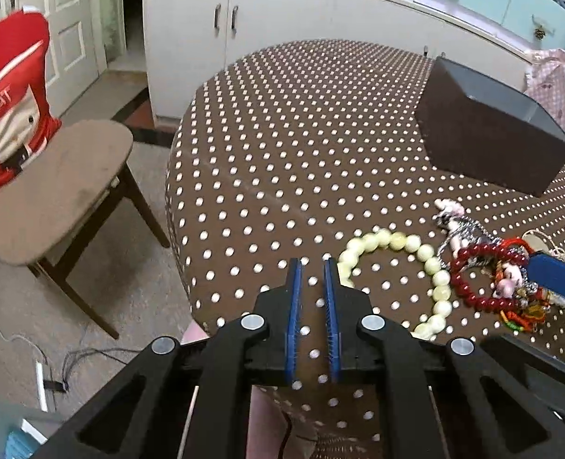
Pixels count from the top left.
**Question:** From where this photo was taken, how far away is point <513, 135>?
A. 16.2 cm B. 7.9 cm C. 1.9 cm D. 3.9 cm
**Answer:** A

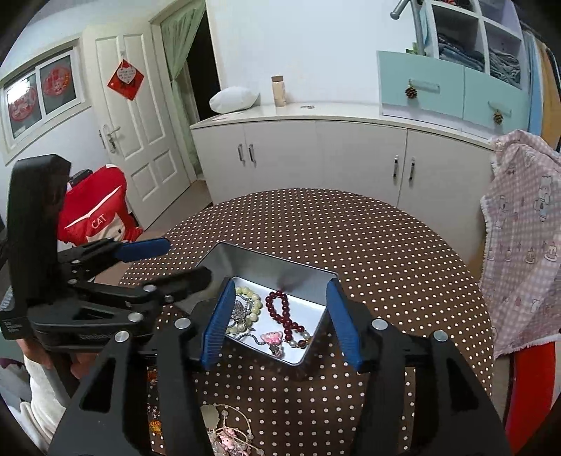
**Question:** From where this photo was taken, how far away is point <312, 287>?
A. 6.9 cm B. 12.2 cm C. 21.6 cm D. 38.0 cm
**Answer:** C

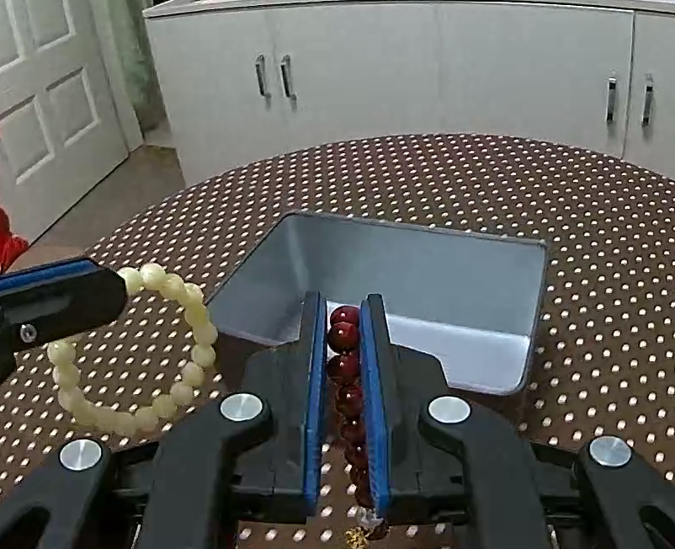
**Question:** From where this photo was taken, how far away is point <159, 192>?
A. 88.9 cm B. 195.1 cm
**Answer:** B

